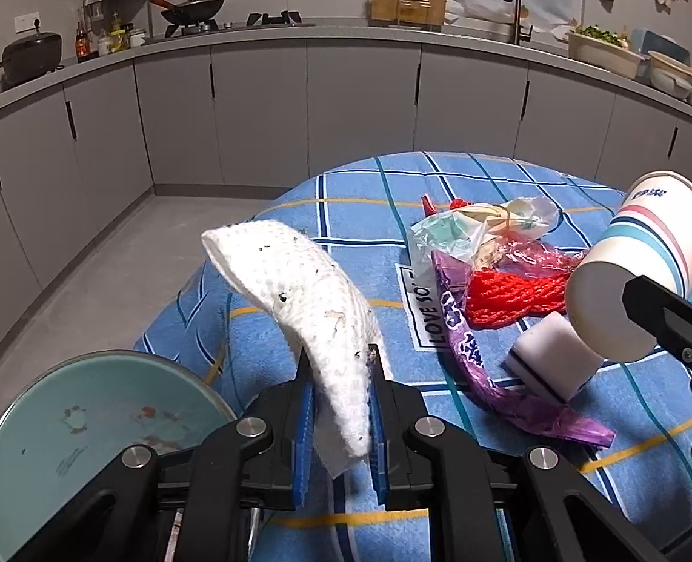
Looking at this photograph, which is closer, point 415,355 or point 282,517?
point 282,517

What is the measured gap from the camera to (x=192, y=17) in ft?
4.188

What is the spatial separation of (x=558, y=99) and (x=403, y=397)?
1554 millimetres

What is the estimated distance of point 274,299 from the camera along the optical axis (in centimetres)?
11.8

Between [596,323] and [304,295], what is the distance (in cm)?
12.3

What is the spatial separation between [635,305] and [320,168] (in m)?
1.507

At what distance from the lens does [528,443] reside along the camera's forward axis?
18.9 centimetres

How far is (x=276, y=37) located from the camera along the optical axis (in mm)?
1167

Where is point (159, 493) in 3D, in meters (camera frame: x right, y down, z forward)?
(-0.038, 0.045, 0.062)

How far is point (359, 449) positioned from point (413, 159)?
0.480 metres

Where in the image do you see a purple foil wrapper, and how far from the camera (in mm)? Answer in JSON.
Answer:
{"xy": [478, 372], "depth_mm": 218}

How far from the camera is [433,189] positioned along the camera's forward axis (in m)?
0.440

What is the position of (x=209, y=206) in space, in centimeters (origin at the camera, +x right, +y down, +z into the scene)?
(-62.8, -34.0, 162.6)

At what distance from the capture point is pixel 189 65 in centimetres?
126.6

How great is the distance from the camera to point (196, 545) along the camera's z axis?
0.149 ft

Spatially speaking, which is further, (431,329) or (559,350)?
(431,329)

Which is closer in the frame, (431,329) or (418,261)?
(431,329)

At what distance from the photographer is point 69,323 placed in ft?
3.347

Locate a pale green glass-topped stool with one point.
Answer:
(53,430)
